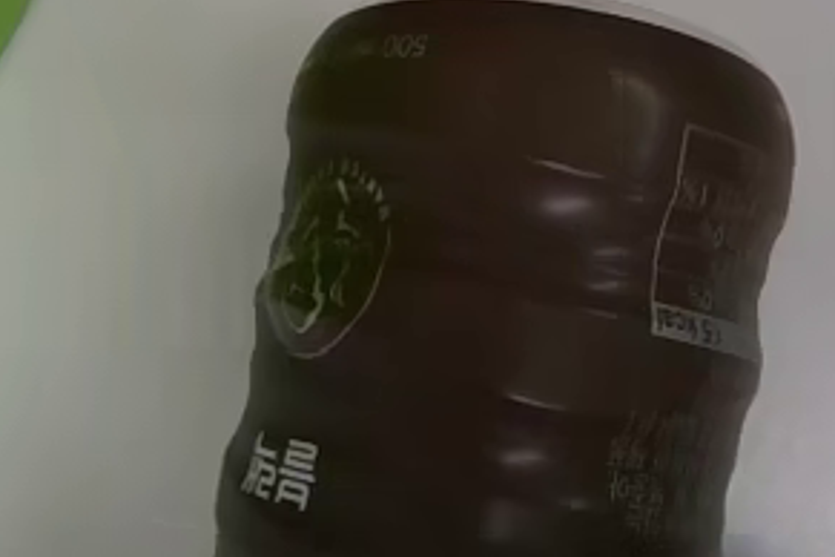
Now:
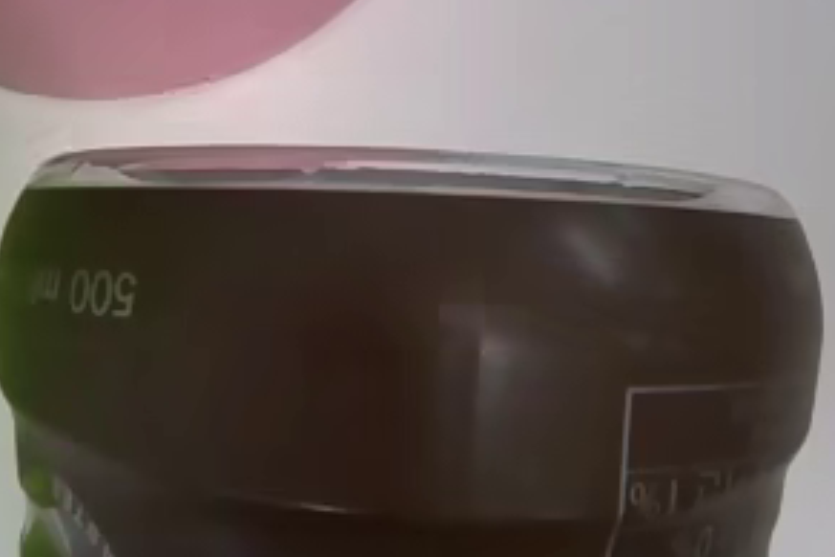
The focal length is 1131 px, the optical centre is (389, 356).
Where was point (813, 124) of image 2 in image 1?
out of view
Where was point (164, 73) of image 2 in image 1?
out of view
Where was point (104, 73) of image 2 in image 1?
out of view
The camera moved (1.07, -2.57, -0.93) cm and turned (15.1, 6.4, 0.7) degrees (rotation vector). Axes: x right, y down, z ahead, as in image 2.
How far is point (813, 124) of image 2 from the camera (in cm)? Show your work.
Same point in image 1: out of view, so can't triangulate
Depth ≈ 22.4 cm
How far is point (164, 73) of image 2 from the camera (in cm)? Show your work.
Same point in image 1: out of view, so can't triangulate
Depth ≈ 23.6 cm
